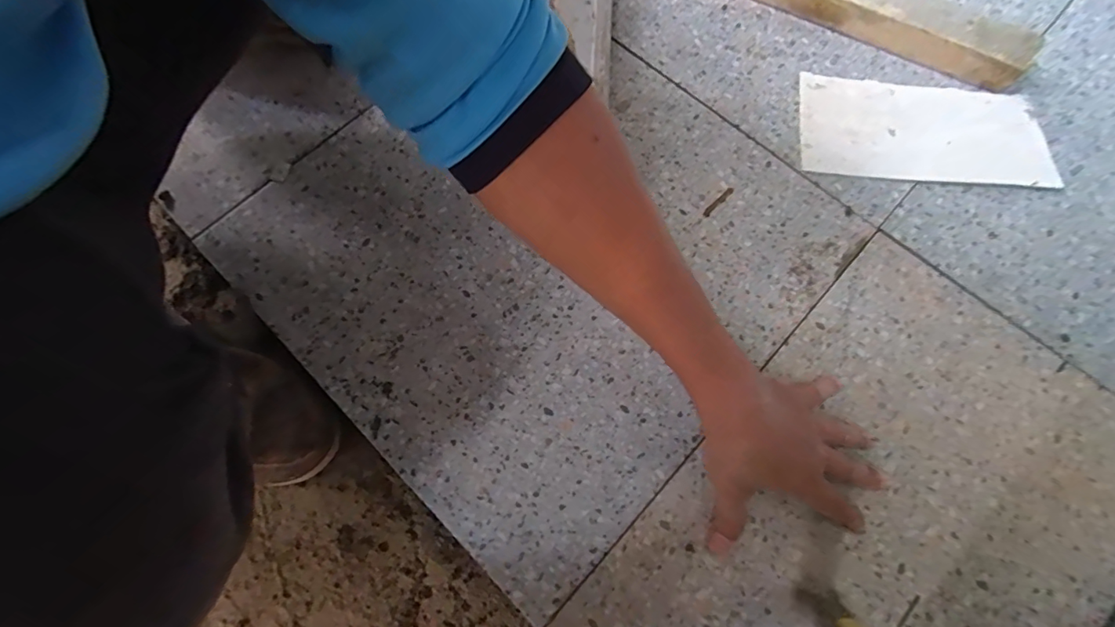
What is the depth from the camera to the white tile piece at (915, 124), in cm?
52.1
